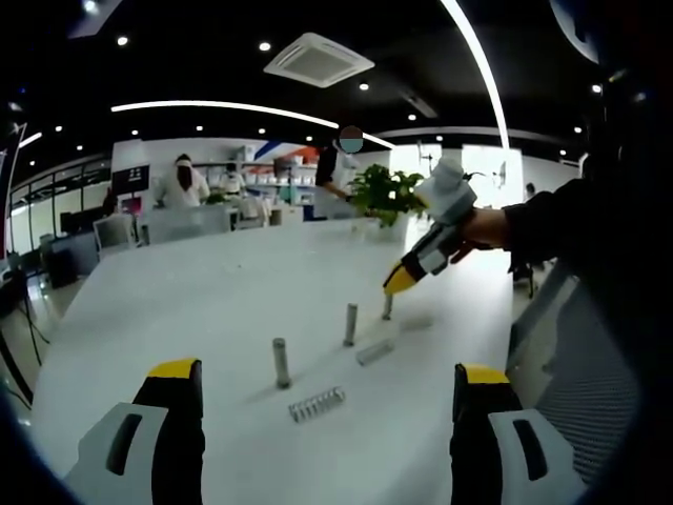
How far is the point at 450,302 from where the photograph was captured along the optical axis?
0.38 metres

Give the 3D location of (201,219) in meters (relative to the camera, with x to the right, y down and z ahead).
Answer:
(-0.742, -0.229, 1.076)

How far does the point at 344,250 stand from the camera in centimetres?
74.2

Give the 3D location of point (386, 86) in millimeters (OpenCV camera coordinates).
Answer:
(863, -2813, 2713)

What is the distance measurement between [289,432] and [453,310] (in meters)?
0.33

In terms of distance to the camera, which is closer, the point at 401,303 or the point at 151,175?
the point at 401,303

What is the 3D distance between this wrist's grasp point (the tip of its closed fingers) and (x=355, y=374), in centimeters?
12.4

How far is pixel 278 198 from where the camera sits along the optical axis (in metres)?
4.63

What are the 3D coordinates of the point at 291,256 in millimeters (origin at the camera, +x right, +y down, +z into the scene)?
(-127, -12, 671)

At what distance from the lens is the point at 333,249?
75.2 cm

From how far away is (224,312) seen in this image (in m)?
0.33

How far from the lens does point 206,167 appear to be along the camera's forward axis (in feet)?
12.17

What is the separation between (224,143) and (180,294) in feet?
16.16

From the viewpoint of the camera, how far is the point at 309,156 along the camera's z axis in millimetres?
5260

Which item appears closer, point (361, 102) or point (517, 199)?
point (517, 199)

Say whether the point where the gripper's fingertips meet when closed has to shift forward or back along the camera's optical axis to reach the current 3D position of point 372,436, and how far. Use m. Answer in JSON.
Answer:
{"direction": "forward", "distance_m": 0.025}

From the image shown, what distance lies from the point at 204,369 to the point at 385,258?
57.2 centimetres

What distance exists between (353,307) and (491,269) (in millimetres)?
578

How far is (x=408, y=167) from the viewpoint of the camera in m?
4.72

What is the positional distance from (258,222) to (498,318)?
121.04 inches

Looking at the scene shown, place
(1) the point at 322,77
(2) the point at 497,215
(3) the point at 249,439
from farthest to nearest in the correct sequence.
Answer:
1. (1) the point at 322,77
2. (2) the point at 497,215
3. (3) the point at 249,439

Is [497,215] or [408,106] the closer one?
[497,215]

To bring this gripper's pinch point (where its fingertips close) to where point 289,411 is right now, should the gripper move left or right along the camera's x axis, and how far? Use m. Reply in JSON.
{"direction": "left", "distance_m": 0.043}

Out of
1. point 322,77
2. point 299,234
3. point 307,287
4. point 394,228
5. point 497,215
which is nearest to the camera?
point 497,215

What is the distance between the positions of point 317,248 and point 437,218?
529 millimetres

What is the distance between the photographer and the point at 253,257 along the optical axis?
2.135 feet

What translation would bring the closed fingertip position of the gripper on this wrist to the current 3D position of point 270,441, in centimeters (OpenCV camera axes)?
(-5.5, 9.0, 1.5)
